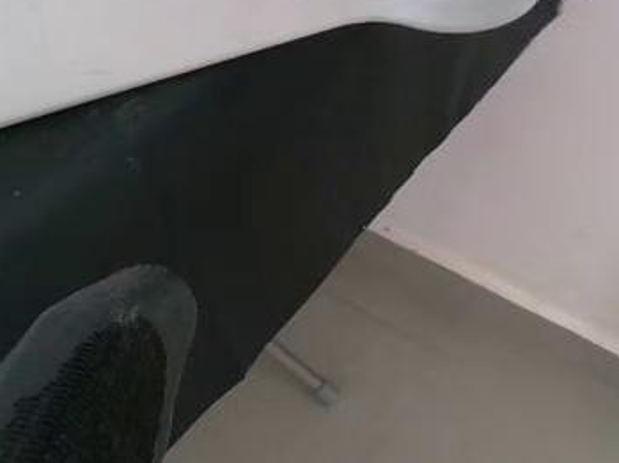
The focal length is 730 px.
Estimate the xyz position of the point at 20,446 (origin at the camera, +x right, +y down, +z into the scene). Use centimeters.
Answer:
(-2.5, 1.8, 6.5)

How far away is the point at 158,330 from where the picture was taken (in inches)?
3.43

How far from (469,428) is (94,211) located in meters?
0.74

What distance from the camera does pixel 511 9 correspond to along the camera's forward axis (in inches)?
9.11

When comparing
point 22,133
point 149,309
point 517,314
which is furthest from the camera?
point 517,314

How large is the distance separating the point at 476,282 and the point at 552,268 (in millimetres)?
150

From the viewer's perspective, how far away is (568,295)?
859mm

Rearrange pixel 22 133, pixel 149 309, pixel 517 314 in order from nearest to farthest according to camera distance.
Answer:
1. pixel 149 309
2. pixel 22 133
3. pixel 517 314

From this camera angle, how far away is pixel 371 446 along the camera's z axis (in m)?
0.85

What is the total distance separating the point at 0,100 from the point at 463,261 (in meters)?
0.81

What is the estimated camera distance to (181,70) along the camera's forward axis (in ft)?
0.68

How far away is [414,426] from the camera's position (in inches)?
33.93

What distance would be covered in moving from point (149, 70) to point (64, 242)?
52mm

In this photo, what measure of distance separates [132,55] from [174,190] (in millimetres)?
41

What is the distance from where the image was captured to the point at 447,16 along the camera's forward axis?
0.748 feet

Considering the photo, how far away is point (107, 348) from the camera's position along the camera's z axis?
77 millimetres

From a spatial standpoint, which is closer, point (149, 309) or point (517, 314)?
point (149, 309)

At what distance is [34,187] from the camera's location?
0.620 feet

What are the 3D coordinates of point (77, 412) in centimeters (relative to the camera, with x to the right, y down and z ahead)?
(-2.2, 1.7, 7.1)

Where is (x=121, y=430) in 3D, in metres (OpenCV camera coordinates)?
(-0.019, 0.020, 0.078)
